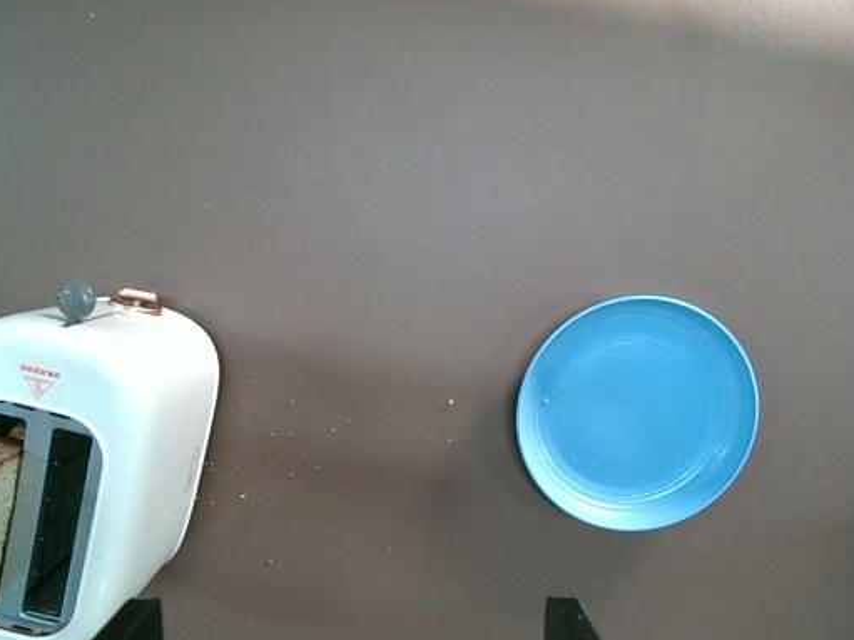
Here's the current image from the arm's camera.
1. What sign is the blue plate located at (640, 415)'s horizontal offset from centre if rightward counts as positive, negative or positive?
positive
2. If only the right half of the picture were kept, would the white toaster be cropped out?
yes
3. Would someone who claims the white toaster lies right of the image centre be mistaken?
yes
